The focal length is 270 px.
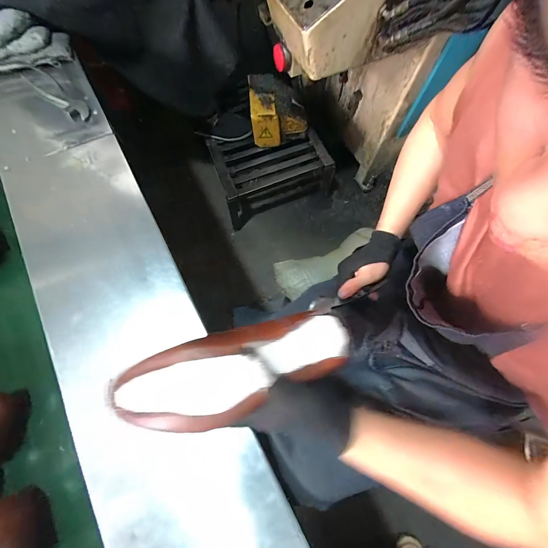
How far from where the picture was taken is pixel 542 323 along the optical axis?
227mm

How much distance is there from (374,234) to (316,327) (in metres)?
0.245

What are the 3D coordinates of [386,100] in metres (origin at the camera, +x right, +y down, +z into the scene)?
(0.402, -0.618, 0.963)

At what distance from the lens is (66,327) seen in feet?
1.396

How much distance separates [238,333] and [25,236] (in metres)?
0.414

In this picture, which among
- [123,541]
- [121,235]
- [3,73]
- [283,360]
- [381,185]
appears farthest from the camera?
[381,185]

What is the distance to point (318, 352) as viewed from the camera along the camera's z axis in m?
0.306

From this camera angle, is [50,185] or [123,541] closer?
[123,541]

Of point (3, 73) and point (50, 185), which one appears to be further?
point (3, 73)

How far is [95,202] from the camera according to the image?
50.6cm

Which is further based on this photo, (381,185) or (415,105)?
(381,185)

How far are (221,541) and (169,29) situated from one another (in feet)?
4.054

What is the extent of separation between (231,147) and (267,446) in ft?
3.512

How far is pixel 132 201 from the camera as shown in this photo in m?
0.512

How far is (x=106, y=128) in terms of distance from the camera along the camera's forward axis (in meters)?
0.552

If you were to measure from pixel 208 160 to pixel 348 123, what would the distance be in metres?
0.644

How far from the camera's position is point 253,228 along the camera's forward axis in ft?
4.370

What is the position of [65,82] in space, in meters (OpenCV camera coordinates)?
(-0.483, -0.442, 0.624)

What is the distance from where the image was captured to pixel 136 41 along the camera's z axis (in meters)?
0.785

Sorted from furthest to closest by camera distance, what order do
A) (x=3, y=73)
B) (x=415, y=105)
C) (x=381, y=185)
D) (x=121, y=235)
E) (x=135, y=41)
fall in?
(x=381, y=185) → (x=415, y=105) → (x=135, y=41) → (x=3, y=73) → (x=121, y=235)

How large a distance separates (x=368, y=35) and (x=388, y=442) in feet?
2.820

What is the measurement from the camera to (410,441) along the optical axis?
288mm

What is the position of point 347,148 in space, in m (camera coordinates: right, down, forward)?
(0.337, -0.573, 1.235)
